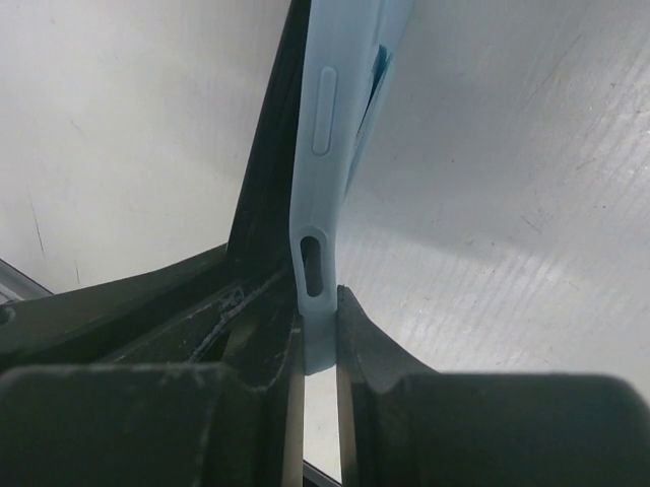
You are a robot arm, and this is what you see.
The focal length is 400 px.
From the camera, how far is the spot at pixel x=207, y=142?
19.0 centimeters
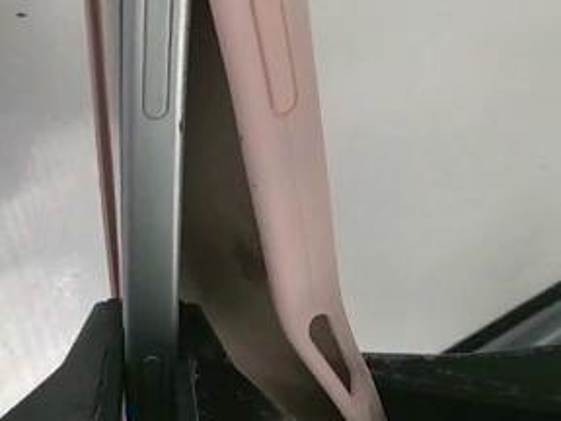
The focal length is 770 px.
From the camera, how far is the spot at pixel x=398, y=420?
14.5 centimeters
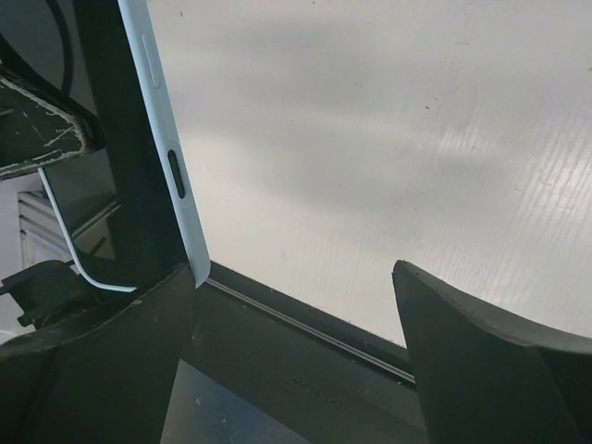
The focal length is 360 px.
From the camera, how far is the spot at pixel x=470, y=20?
26.7 centimeters
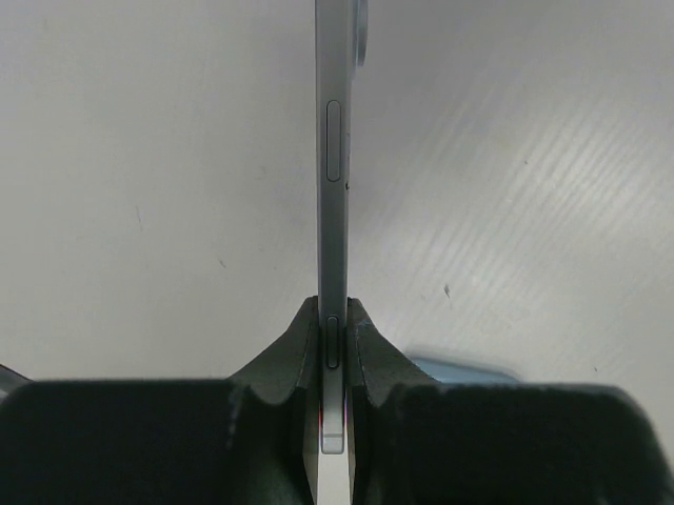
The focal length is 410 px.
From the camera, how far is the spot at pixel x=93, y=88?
21.7 centimeters
